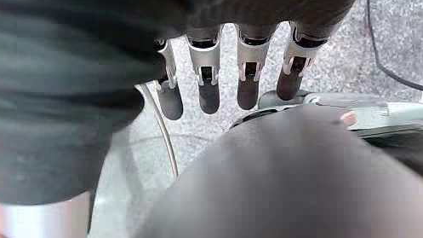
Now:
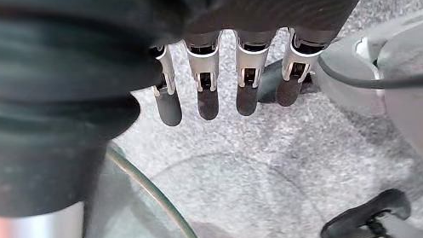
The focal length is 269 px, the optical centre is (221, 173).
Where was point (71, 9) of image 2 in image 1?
on the gripper
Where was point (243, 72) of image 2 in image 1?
on the gripper
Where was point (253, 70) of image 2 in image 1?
on the gripper
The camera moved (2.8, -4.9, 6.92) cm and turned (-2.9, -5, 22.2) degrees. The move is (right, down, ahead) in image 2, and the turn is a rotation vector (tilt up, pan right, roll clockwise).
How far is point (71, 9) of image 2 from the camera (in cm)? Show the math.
Same point in image 1: it moves with the camera, so can't triangulate
Depth by eye ≈ 4.0 cm
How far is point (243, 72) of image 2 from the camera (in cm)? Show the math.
Same point in image 1: it moves with the camera, so can't triangulate
Depth by eye ≈ 14.6 cm
